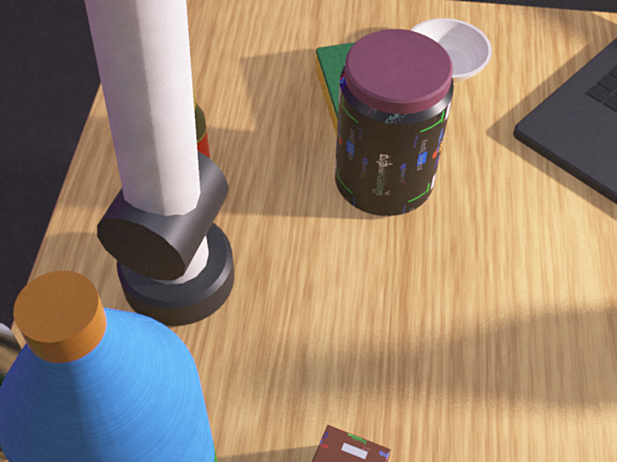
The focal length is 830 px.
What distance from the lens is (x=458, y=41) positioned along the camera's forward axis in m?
0.829

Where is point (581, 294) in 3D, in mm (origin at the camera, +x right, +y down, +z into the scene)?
(220, 51, 669)

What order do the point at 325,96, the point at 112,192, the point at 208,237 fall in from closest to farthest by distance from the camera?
1. the point at 208,237
2. the point at 112,192
3. the point at 325,96

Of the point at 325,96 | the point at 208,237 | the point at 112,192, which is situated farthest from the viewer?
the point at 325,96

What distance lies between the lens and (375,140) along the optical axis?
2.078ft

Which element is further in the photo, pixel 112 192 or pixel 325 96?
pixel 325 96

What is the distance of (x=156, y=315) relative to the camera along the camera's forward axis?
63.3cm

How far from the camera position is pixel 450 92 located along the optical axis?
63.0 cm

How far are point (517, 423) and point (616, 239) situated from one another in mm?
196

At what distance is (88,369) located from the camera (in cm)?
31.1

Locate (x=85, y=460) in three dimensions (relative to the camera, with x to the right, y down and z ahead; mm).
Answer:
(-88, 91, 328)

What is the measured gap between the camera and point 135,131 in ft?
1.604

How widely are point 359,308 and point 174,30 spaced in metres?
0.298

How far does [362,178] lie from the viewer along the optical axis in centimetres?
67.6

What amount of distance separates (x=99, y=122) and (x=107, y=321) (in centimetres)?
49.4

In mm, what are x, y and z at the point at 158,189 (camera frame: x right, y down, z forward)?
(-97, -27, 535)

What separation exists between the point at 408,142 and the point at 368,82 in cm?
5.6

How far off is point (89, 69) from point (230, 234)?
1523 mm

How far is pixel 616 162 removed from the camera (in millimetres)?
736

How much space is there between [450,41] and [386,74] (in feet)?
0.797

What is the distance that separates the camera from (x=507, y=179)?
739 millimetres

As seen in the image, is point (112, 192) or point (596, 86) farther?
point (596, 86)
